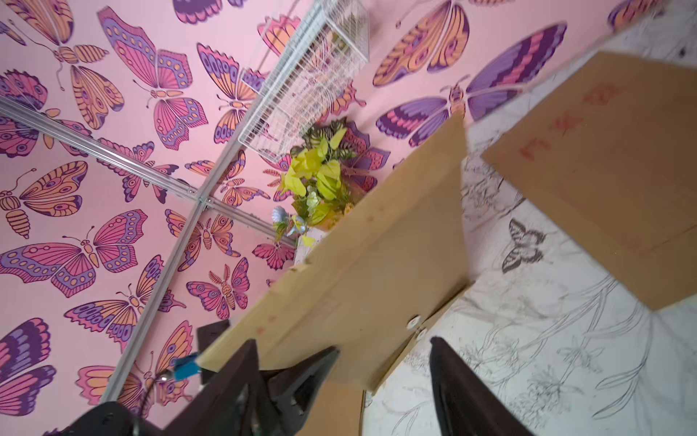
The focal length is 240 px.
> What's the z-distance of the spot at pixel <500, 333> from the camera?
37.1 centimeters
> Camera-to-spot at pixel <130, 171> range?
78.9 centimeters
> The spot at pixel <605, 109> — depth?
37.8 centimeters
